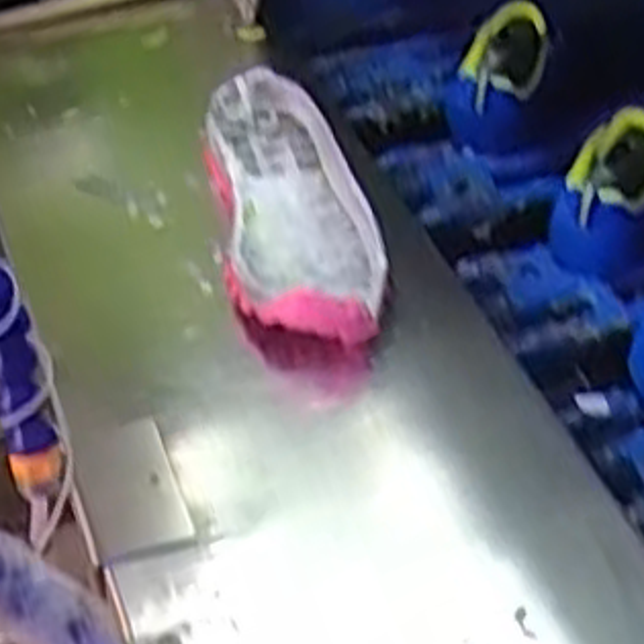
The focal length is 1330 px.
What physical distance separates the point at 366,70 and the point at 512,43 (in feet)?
0.55

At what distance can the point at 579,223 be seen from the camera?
2.730 ft

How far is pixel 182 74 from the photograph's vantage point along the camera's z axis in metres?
1.10

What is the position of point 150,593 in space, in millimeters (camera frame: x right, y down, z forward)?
(-81, 129, 622)

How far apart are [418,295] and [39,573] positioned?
0.32m

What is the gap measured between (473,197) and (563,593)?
41.1 centimetres

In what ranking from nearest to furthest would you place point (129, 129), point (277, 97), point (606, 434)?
point (606, 434) < point (277, 97) < point (129, 129)

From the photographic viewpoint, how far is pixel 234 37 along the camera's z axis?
109.2 cm

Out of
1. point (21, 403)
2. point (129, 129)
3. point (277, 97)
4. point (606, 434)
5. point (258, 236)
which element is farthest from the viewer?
point (129, 129)

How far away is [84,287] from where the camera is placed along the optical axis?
47.06 inches

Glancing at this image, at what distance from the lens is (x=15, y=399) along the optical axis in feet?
2.06

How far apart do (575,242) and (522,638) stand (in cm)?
33.3

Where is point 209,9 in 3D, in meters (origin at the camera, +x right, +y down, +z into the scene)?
(-0.093, -0.258, 1.120)

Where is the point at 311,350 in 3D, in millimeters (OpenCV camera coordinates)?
(-6, 17, 767)

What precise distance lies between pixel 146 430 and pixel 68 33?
0.60 metres

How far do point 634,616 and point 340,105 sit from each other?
562 millimetres

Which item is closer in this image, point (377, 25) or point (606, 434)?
point (606, 434)

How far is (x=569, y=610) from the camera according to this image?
0.59 meters

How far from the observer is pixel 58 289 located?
120.9 cm

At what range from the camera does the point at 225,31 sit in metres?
1.10

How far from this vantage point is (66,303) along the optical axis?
1219 mm

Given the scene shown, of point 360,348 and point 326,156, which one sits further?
point 326,156

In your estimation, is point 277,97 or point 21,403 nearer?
point 21,403
